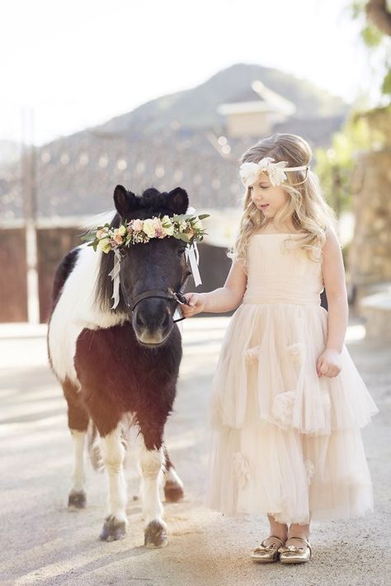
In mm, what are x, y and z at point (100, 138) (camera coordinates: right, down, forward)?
(-1952, -3169, 16797)

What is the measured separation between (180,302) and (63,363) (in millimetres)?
1296

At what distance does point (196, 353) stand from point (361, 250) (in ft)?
15.4

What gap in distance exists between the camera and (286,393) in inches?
121

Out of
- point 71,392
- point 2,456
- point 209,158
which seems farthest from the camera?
point 209,158

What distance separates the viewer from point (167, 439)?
17.9 ft

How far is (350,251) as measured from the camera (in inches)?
547

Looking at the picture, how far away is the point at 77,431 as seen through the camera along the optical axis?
14.5 feet

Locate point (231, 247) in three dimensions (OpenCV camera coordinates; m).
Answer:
(0.15, -0.20, 3.52)

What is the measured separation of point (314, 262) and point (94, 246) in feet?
2.95

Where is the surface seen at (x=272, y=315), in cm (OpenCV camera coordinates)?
(30, 9, 321)

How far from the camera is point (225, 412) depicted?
10.5 feet

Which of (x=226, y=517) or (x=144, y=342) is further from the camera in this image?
(x=226, y=517)

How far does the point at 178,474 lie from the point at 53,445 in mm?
1209

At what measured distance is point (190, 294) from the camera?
10.8 feet

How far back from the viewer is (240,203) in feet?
11.5

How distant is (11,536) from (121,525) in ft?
1.61

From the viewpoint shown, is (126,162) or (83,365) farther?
(126,162)

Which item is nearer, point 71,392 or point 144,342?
point 144,342

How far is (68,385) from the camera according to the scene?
432cm

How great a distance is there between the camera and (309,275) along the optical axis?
10.7ft

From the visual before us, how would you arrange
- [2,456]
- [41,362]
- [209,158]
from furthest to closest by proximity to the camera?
[209,158] → [41,362] → [2,456]

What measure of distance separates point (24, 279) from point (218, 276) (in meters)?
3.23
